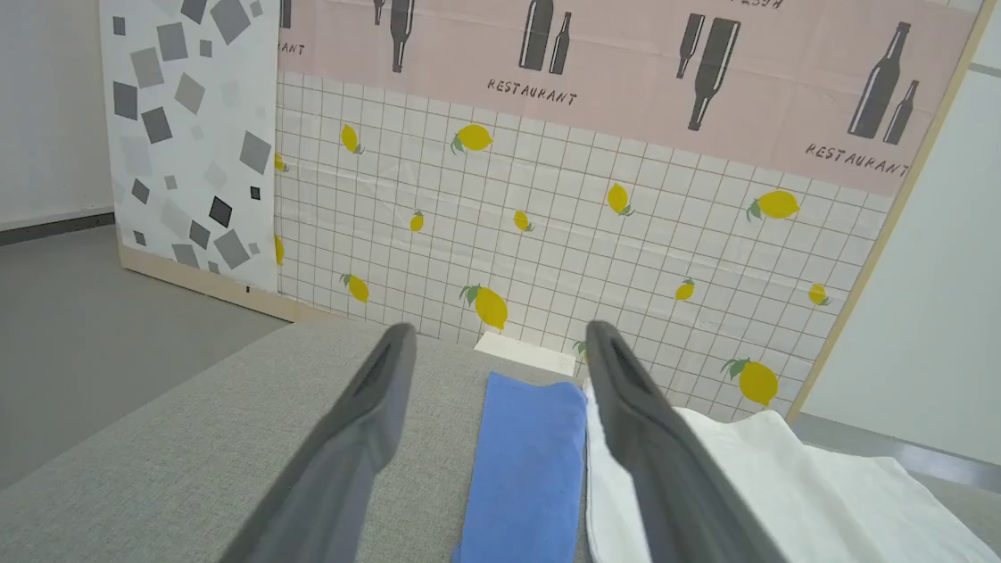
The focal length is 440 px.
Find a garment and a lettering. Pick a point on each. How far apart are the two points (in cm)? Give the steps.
Garment: at (515, 551), depth ~ 25.8 cm
Lettering: at (515, 87), depth ~ 85.8 cm
Gap across the image ~ 57.5 cm
Depth gap = 85.8 - 25.8 = 60.0 cm
Straight-line distance = sqrt(gap across the image**2 + depth gap**2) = sqrt(57.5**2 + 60.0**2) = 83.1 cm
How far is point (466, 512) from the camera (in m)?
0.279
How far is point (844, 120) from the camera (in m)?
0.737
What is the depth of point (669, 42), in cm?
76.8
